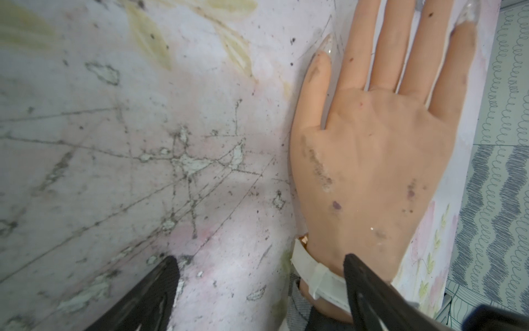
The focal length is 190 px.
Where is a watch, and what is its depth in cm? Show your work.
Pixel: (313, 274)
Edge pixels: (308, 293), (329, 269)
Span in the image = √((329 − 308)² + (293 − 269)²) = 32 px
Real span ≈ 2.1 cm
Distance from the camera = focal length × real span / span in the image = 190 × 2.1 / 32 = 12.5 cm
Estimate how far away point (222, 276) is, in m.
0.114
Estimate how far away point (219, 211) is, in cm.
10.8
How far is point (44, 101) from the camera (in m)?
0.066
